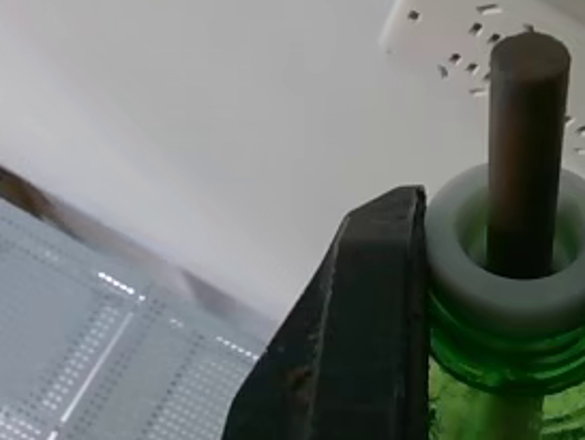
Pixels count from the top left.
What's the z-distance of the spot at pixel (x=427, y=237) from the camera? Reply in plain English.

That's 8.7 cm.

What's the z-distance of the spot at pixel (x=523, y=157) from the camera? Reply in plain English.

That's 7.8 cm.

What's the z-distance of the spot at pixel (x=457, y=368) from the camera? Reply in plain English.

That's 8.8 cm.

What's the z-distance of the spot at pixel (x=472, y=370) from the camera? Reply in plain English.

That's 8.7 cm.

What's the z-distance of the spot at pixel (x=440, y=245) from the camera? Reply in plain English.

That's 8.6 cm.

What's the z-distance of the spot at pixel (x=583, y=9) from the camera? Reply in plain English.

That's 19.0 cm.

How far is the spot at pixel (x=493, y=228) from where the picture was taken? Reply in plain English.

Its depth is about 8.4 cm.

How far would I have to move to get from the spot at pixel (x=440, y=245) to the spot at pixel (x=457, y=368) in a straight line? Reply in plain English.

Roughly 1.3 cm in a straight line.

